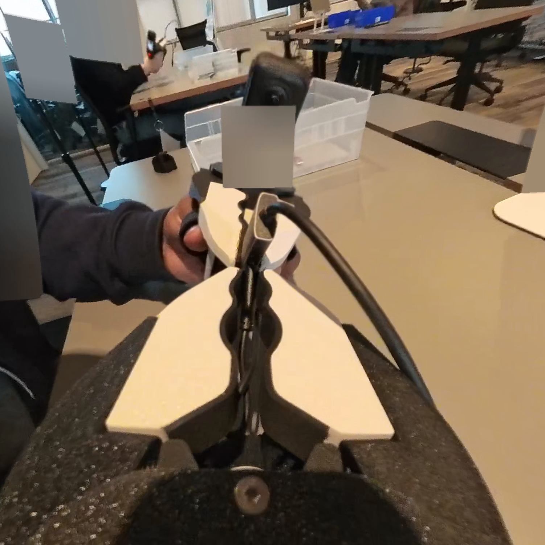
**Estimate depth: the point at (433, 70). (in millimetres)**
Approximately 4135 mm.

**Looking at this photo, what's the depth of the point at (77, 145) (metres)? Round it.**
Approximately 3.98 m.

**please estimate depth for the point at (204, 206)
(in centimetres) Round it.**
Approximately 18 cm.

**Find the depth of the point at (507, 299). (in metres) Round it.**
Approximately 0.28 m.

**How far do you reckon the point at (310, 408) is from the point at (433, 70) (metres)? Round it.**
Approximately 5.24 m.

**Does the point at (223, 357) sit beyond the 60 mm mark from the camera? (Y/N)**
Y.

